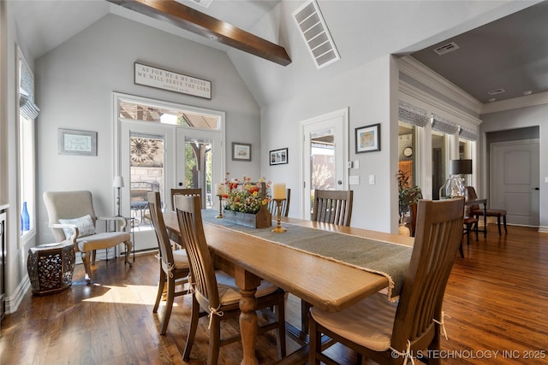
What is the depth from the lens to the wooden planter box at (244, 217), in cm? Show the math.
Edges: (223, 217), (271, 217)
Real span across the line of sight ≈ 35.1 cm
Apparent span = 271 − 223 = 48 px
Focal length ≈ 260 px
Distance from the camera = focal length × real span ÷ apparent span = 260 × 35.1 ÷ 48 = 190.1 cm
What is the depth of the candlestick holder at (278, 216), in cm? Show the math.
Edges: (279, 199), (279, 233)
Real span across the line of sight ≈ 22.2 cm
Apparent span = 233 − 199 = 34 px
Distance from the camera = focal length × real span ÷ apparent span = 260 × 22.2 ÷ 34 = 169.8 cm
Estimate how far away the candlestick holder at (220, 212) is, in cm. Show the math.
Edges: (219, 194), (219, 218)
Real span across the line of sight ≈ 22.4 cm
Apparent span = 218 − 194 = 24 px
Distance from the camera = focal length × real span ÷ apparent span = 260 × 22.4 ÷ 24 = 242.7 cm
